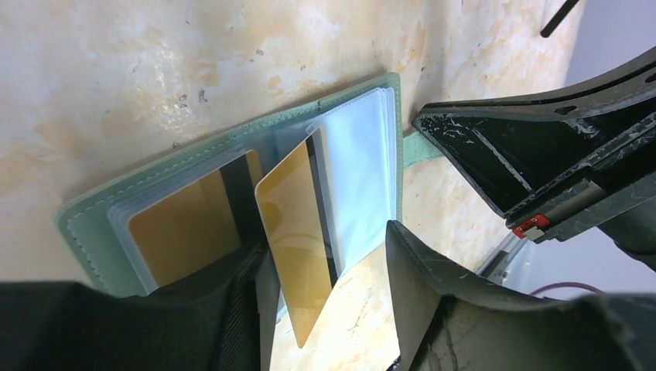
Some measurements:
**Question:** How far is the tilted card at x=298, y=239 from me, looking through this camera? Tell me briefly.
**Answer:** The camera is 14.4cm from the tilted card at x=298, y=239.

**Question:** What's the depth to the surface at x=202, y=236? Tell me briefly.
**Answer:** Its depth is about 12.4cm.

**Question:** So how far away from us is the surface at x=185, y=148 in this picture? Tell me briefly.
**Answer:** Somewhere near 11.6cm.

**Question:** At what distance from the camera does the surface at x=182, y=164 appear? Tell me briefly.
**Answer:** About 11.7cm from the camera.

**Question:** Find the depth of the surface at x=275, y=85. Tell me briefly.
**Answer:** Maybe 13.5cm.

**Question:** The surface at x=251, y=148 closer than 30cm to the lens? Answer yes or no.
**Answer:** Yes.

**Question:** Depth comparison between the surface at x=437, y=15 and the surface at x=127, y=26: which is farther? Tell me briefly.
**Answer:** the surface at x=437, y=15

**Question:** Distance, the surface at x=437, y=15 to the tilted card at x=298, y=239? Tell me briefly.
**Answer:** They're about 16.3cm apart.

